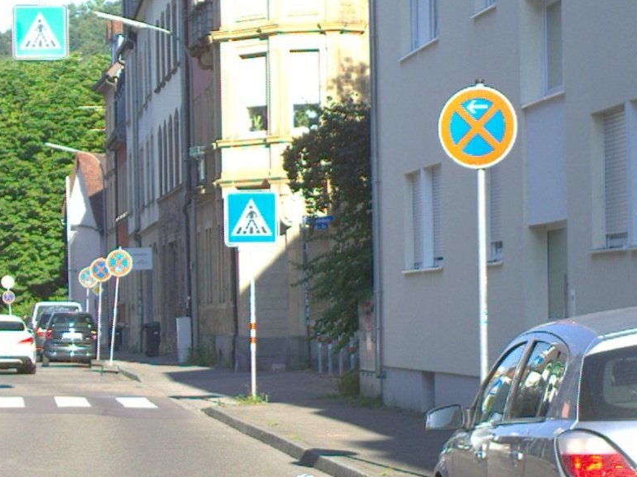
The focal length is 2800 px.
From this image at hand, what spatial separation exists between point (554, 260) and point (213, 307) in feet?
151

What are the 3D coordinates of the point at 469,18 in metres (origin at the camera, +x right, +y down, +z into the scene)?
(1.80, -2.61, 33.66)

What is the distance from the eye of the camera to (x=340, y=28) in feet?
193

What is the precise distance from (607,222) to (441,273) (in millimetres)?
9561

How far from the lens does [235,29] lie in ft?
206

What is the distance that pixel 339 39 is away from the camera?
5893 cm

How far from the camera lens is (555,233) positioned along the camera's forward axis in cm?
2937

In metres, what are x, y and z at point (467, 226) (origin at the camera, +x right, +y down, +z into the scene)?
(1.79, -0.14, 33.95)

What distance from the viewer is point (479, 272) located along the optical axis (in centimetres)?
3342

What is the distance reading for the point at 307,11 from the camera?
194 feet

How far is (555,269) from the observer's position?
2939cm

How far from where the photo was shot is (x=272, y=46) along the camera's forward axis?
5964cm

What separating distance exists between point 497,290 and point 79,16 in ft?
37.6

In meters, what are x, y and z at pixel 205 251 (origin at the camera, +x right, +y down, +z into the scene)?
(-3.21, 0.37, 79.60)

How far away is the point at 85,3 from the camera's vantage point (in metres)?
41.6
